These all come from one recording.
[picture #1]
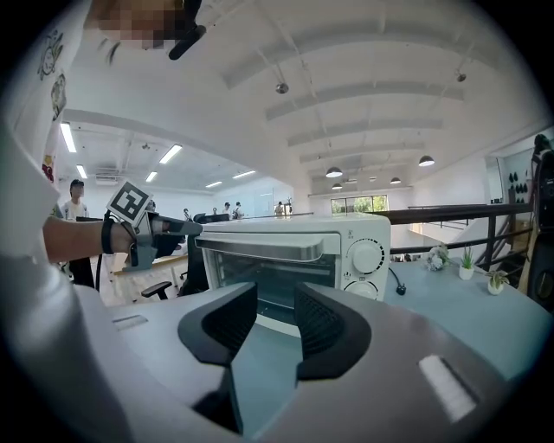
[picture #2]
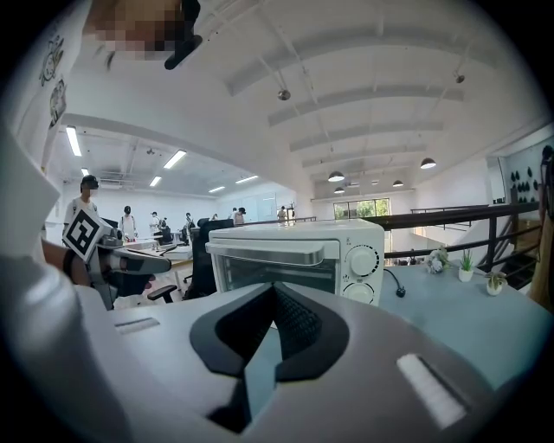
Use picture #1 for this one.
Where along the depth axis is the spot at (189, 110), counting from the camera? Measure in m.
1.31
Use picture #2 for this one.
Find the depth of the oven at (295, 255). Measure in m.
0.19
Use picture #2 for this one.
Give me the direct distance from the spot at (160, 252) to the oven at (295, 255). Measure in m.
1.70
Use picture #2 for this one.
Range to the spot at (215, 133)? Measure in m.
1.81
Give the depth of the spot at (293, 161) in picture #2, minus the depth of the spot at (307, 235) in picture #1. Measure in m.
4.55
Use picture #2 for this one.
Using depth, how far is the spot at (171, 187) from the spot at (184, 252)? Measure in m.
5.25
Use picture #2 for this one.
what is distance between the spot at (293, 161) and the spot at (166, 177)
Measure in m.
5.01
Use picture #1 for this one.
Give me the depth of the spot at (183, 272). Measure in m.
2.20
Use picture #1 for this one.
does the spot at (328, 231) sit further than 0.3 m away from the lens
No
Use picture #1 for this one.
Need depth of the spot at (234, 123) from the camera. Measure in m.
2.14
